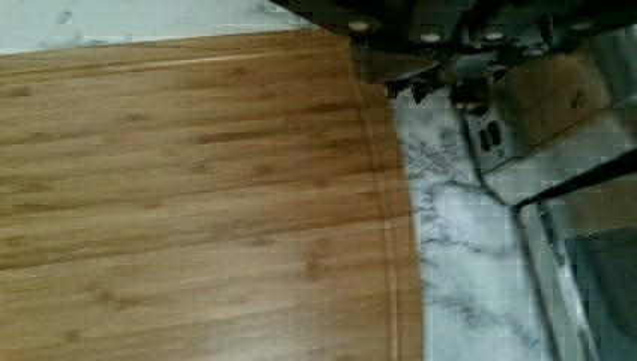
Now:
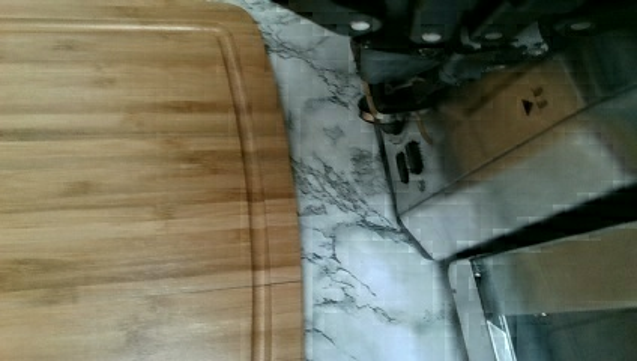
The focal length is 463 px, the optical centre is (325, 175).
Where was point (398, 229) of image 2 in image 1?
[479, 185]
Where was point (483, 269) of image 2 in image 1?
[547, 208]
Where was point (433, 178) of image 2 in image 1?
[509, 148]
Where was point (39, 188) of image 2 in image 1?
[239, 172]
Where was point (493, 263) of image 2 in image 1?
[554, 204]
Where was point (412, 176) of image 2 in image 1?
[493, 147]
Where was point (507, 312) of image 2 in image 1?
[565, 238]
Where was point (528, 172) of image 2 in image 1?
[576, 143]
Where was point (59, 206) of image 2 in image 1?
[253, 183]
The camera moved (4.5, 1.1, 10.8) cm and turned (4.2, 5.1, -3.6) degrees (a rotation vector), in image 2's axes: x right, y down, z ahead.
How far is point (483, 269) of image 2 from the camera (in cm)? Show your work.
Match in image 1: (547, 208)
Lens distortion: small
Corrected for the turn = (547, 208) rotated by (-4.2, -5.1, 3.6) degrees = (497, 253)
Disparity in y = 253 − 269 = -16 px
Pixels from centre = 253 − 175 = 78 px
Depth = (focal length × move down − pixels from centre × move ahead) ÷ disparity = (463 × 1.1 − 78 × 10.8) ÷ (-16) = (509.3 − 842.4) ÷ (-16) = -333.1 ÷ (-16) = 20.8 cm
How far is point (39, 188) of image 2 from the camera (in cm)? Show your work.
Match in image 1: (239, 172)
Lens distortion: small
Corrected for the turn = (239, 172) rotated by (-4.2, -5.1, 3.6) degrees = (195, 199)
Disparity in x = 195 − 39 = 156 px
Pixels from centre = 195 − 325 = -130 px
Depth = (focal length × move right − pixels from centre × move ahead) ÷ disparity = (463 × 4.5 − (-130) × 10.8) ÷ 156 = (2083.5 − (-1404)) ÷ 156 = 3487.5 ÷ 156 = 22.4 cm
